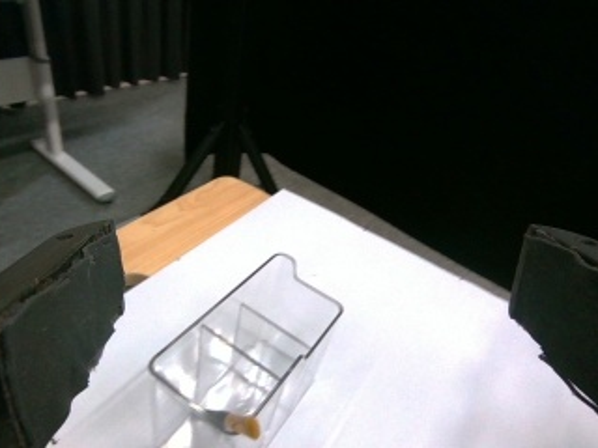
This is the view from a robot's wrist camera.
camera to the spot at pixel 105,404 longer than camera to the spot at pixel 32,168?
no

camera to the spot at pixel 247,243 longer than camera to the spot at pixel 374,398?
yes

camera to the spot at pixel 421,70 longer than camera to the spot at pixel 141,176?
no

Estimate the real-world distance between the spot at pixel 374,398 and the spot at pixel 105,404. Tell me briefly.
Looks like 8.2 inches.

